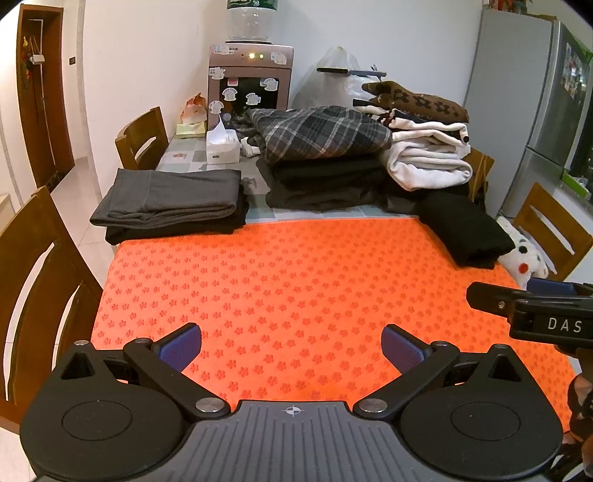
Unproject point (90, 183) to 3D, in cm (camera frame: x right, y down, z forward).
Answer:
(-196.4, -72.7, 210.0)

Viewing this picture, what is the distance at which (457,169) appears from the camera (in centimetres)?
57.6

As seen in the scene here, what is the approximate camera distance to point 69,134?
85.18 inches

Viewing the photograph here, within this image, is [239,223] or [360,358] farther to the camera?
[239,223]

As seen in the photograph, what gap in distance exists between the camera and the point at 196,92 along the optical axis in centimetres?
87.3

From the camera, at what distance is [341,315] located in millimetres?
374

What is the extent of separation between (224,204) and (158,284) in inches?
6.67

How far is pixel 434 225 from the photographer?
0.554 meters

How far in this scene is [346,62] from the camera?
0.845 metres

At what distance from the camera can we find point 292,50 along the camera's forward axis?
0.705m

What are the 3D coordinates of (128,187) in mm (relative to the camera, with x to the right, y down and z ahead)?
(-326, -141, 467)

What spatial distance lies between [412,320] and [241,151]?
2.089 feet

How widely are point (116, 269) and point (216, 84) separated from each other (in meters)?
0.659

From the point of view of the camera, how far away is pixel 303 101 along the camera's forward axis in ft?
3.205

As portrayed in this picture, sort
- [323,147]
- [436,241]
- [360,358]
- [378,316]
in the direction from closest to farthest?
[360,358], [378,316], [323,147], [436,241]

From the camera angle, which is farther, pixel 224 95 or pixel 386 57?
pixel 386 57

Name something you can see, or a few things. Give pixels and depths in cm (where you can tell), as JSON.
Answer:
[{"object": "fridge", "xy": [537, 111]}, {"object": "tissue box", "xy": [222, 144], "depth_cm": 68.9}, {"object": "plaid garment", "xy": [319, 133], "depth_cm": 46.6}, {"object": "water dispenser", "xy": [248, 81]}, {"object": "orange mat", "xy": [297, 282], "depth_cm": 41.3}, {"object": "folded black garment", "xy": [463, 229], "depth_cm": 47.8}]

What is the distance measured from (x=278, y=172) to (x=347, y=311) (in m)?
0.280
